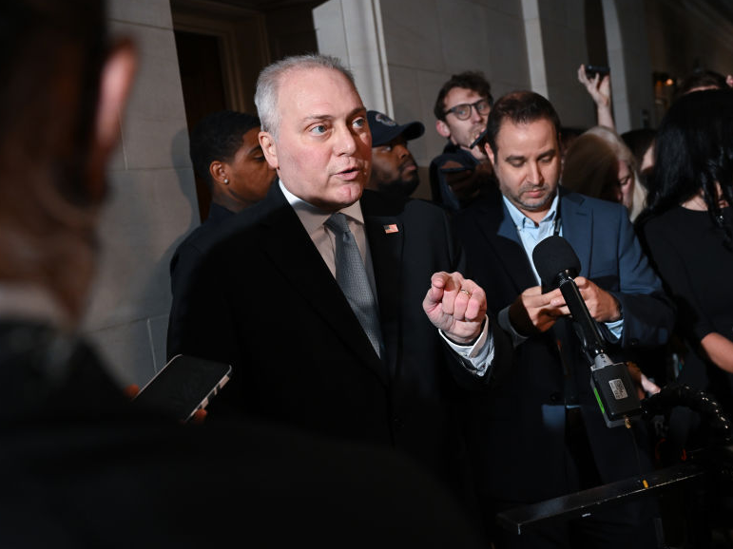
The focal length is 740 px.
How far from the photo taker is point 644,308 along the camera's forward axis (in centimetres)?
229

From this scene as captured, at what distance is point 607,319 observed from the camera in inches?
87.5

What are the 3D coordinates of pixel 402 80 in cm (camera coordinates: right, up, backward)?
(23, 120, -460)

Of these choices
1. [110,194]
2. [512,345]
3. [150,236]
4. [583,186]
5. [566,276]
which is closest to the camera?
[110,194]

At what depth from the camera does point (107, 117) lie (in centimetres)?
52

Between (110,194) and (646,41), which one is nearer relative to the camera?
(110,194)

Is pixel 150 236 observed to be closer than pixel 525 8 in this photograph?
Yes

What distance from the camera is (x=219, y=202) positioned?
3050 mm

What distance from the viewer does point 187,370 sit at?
3.62 ft

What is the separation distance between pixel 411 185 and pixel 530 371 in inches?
51.7

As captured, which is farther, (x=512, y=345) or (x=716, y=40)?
(x=716, y=40)

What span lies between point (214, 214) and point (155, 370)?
2.25 feet

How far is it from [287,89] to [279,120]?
8 centimetres

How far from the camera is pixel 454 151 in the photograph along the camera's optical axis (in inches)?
148

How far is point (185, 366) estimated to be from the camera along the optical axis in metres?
1.11

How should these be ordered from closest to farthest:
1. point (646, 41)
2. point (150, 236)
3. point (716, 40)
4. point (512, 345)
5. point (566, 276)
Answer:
point (566, 276)
point (512, 345)
point (150, 236)
point (646, 41)
point (716, 40)

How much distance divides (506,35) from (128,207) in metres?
4.20

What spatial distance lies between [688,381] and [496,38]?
4.11m

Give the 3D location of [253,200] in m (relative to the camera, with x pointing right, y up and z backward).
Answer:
(-0.46, 0.30, -3.03)

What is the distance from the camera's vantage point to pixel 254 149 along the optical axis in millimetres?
3056

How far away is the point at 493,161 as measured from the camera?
2646 mm

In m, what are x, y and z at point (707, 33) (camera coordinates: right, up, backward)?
(7.58, 5.35, -16.16)

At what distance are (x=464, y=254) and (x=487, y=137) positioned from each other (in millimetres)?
682
